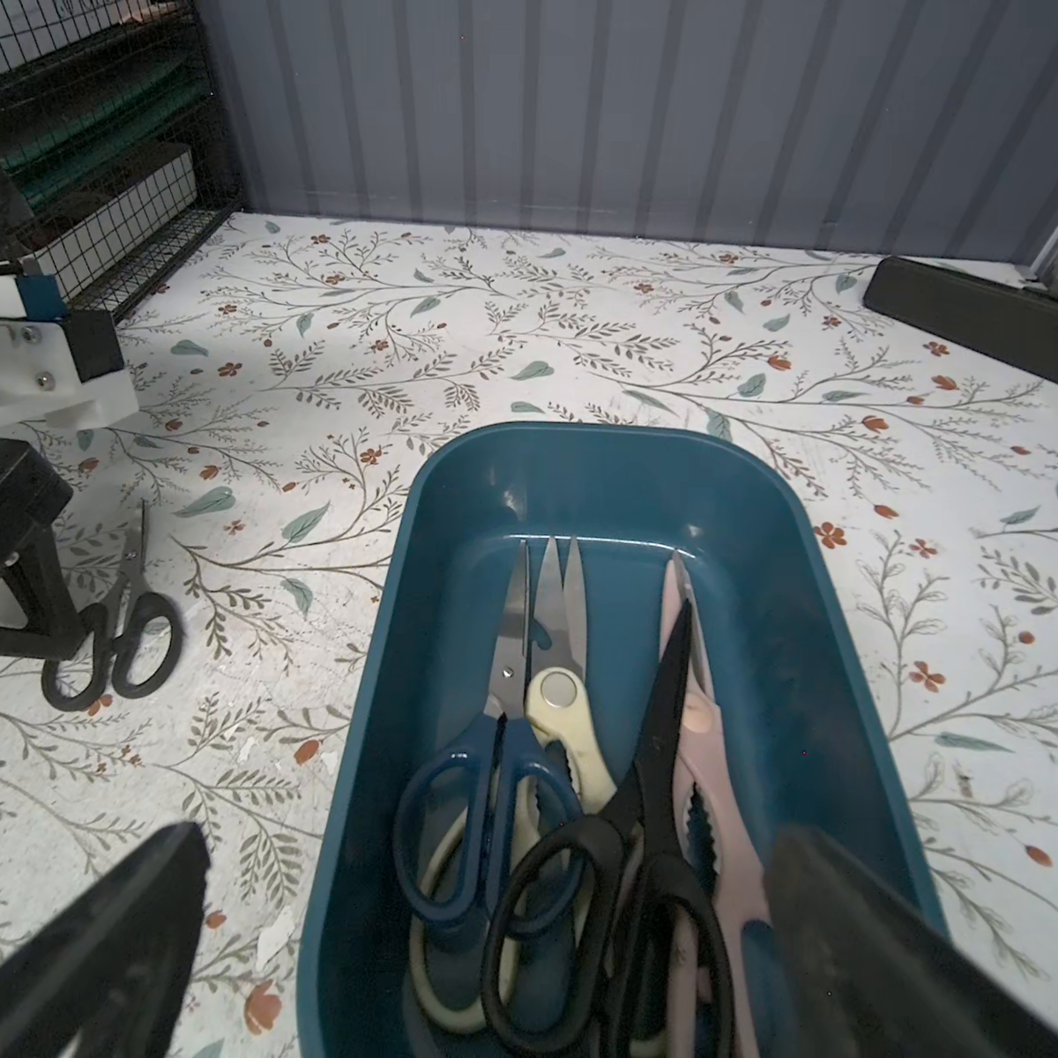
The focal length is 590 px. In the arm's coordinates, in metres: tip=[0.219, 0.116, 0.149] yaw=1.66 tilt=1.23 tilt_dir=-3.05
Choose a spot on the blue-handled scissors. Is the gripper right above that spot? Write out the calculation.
Blue-handled scissors: pixel (492, 751)
Going straight down, the gripper lands at: (503, 999)
Offset right in the picture: about -0.004 m
Offset up in the picture: about 0.068 m
Picture right, in the arm's axes = (cos(yaw), sin(yaw)) = (cos(1.66), sin(1.66)) = (-0.089, 0.996)
Picture up, in the arm's axes = (-sin(yaw), cos(yaw)) = (-0.996, -0.089)
Move = offset right * picture right + offset up * picture up = -0.004 * (-0.089, 0.996) + 0.068 * (-0.996, -0.089) = (-0.067, -0.010) m
Goal = tip + move = (0.219, 0.116) + (-0.067, -0.010) = (0.152, 0.106) m
Distance to move = sqrt((-0.067)^2 + (-0.010)^2) = 0.068 m
Lined up (within 0.02 m)? 0.068 >= 0.02, so no
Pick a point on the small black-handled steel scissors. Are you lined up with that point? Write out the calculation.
Small black-handled steel scissors: pixel (115, 644)
Going straight down, the gripper lands at: (503, 999)
Offset right in the picture: about -0.186 m
Offset up in the picture: about 0.127 m
Picture right, in the arm's axes = (cos(yaw), sin(yaw)) = (cos(1.66), sin(1.66)) = (-0.089, 0.996)
Picture up, in the arm's axes = (-sin(yaw), cos(yaw)) = (-0.996, -0.089)
Move = offset right * picture right + offset up * picture up = -0.186 * (-0.089, 0.996) + 0.127 * (-0.996, -0.089) = (-0.110, -0.197) m
Goal = tip + move = (0.219, 0.116) + (-0.110, -0.197) = (0.109, -0.081) m
Distance to move = sqrt((-0.110)^2 + (-0.197)^2) = 0.226 m
Lined up (within 0.02 m)? 0.226 >= 0.02, so no
